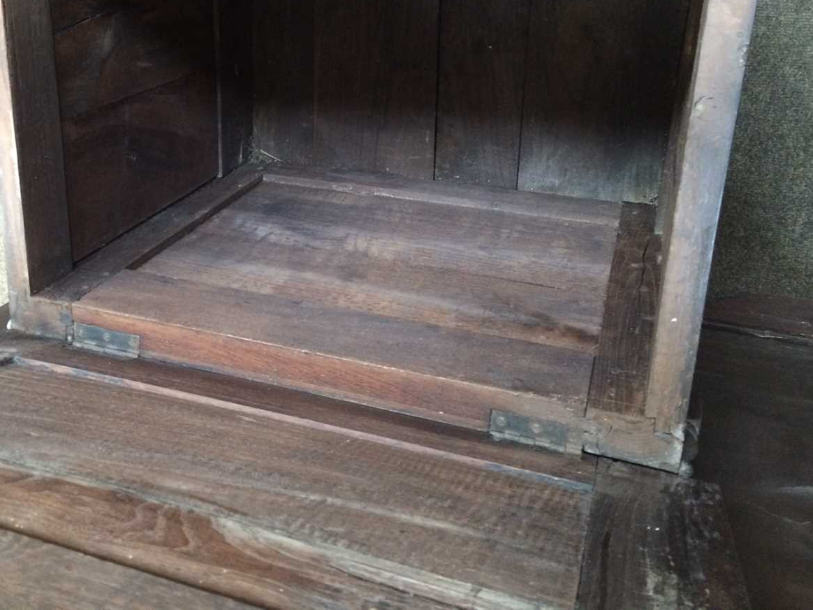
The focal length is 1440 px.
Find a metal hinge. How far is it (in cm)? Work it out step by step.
Location: (528, 430)
Opposite edges: (489, 421), (568, 438)
Span in pixels = √((568 − 489)² + (438 − 421)²) = 81 px
Physical span ≈ 5.9 cm
Distance = focal length × physical span / span in pixels = 1440 × 5.9 / 81 = 104.9 cm
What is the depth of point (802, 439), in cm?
111.6
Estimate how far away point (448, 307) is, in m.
1.22
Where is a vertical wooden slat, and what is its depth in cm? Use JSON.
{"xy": [700, 177], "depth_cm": 96.8}
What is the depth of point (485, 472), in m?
1.01
